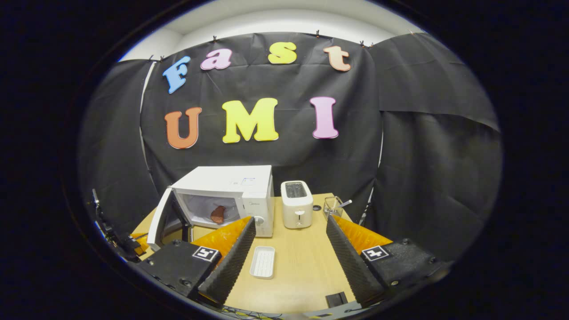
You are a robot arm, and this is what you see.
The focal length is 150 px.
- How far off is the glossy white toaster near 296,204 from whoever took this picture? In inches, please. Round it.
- 21 inches.
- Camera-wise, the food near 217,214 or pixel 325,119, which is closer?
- The food near 217,214.
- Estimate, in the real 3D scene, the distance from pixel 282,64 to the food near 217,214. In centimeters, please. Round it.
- 107 centimeters.
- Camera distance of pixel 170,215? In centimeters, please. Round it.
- 39 centimeters.
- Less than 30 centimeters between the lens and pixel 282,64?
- No.
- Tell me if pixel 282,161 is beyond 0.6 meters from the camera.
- Yes.
